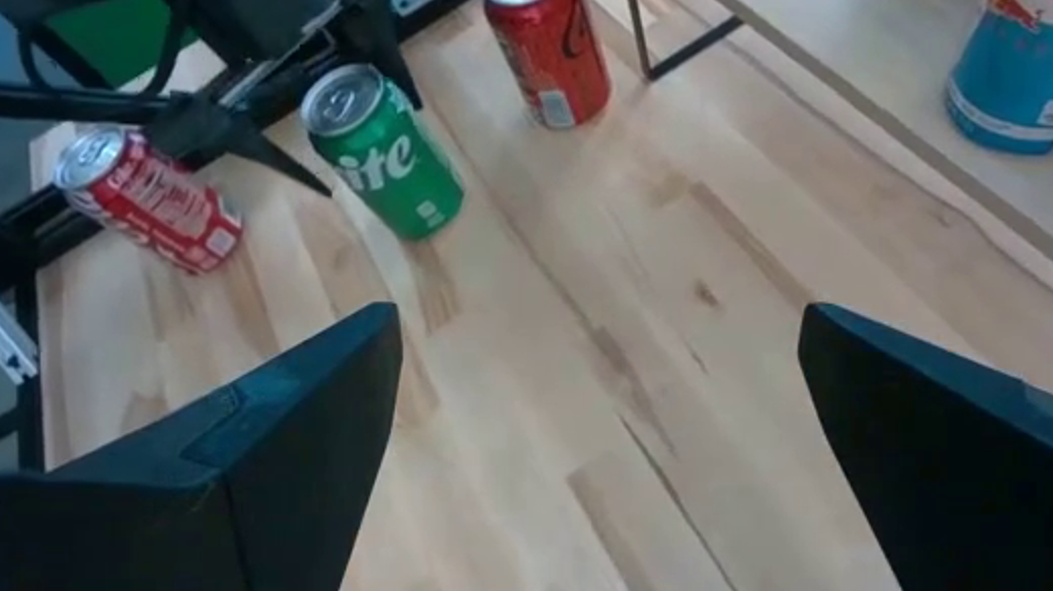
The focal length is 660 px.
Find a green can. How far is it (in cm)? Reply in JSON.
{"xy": [371, 140], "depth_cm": 39.9}
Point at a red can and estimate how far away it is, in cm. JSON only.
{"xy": [128, 187], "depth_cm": 43.2}
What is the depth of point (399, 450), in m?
0.40
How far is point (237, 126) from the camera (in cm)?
37.0
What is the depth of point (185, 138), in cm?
35.3
